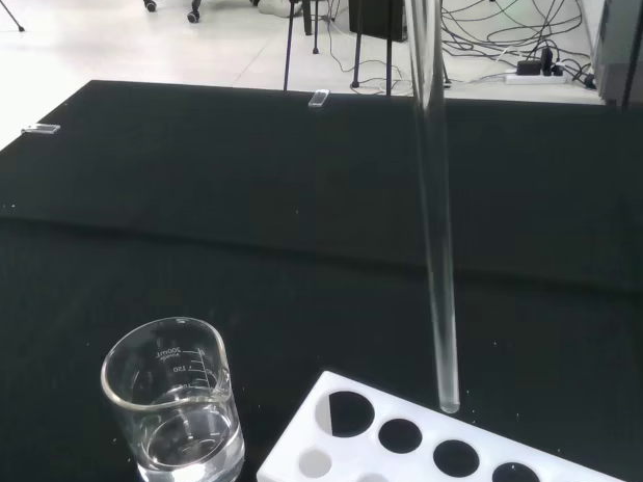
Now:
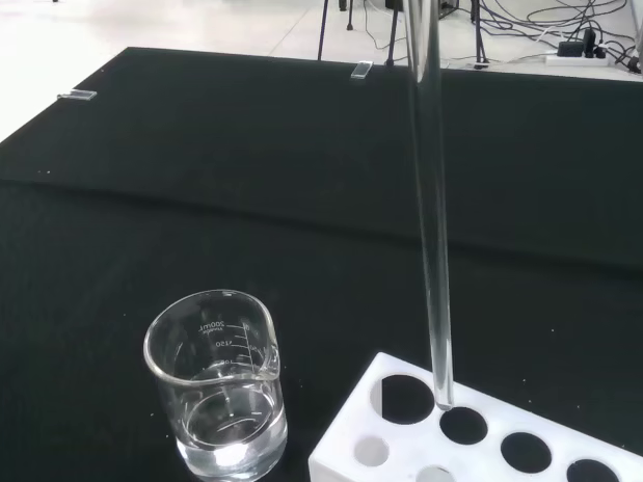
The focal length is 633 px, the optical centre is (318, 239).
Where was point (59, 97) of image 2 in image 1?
[23, 131]
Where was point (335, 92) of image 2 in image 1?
[293, 121]
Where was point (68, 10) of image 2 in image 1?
[34, 40]
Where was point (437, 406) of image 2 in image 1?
[378, 419]
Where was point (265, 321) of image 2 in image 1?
[217, 346]
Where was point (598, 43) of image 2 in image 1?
[555, 61]
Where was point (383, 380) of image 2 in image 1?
[330, 396]
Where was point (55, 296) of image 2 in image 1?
[19, 328]
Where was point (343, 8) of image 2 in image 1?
[308, 33]
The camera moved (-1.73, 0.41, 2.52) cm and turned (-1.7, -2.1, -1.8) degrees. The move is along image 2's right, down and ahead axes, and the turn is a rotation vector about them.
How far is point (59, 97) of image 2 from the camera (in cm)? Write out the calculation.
Same point in image 1: (23, 131)
Lens distortion: small
Corrected for the turn = (23, 131) rotated by (1.7, 2.1, 1.8) degrees = (53, 105)
Parallax in y = 105 - 97 = 8 px, too small to triangulate
Depth ≈ 78.8 cm
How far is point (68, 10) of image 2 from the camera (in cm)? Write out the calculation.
Same point in image 1: (34, 40)
Lens distortion: small
Corrected for the turn = (34, 40) rotated by (1.7, 2.1, 1.8) degrees = (65, 14)
Parallax in y = 14 - 10 = 4 px, too small to triangulate
Depth ≈ 307.3 cm
